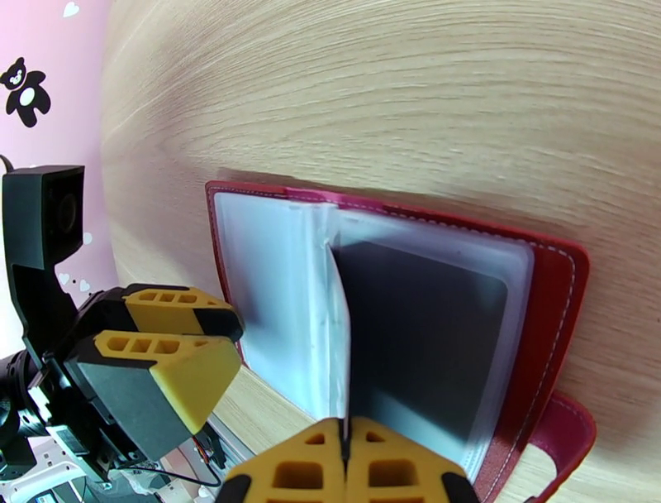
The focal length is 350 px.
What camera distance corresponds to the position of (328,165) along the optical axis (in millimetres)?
111

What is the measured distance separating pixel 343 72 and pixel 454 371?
9.4 centimetres

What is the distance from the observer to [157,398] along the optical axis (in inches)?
4.35

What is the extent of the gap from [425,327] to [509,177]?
0.148ft

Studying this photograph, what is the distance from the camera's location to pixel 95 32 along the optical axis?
0.380 m

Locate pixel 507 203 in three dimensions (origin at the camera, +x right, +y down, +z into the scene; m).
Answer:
(0.039, -0.014, 0.075)

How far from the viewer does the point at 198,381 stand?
122 millimetres

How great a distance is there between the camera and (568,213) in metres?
0.065

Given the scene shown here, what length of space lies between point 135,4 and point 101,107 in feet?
0.726

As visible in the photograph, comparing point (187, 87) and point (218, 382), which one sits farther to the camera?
point (187, 87)

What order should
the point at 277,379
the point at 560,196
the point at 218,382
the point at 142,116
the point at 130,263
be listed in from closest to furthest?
the point at 560,196, the point at 218,382, the point at 277,379, the point at 142,116, the point at 130,263

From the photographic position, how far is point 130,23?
245mm

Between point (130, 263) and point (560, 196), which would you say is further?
point (130, 263)

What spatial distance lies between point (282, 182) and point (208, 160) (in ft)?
0.210

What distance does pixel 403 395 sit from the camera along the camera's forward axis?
0.103 metres

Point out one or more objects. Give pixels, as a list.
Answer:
- raised sleeve leaf (337, 331)

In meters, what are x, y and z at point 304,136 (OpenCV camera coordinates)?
(-0.013, -0.043, 0.115)

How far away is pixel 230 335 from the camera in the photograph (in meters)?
0.165
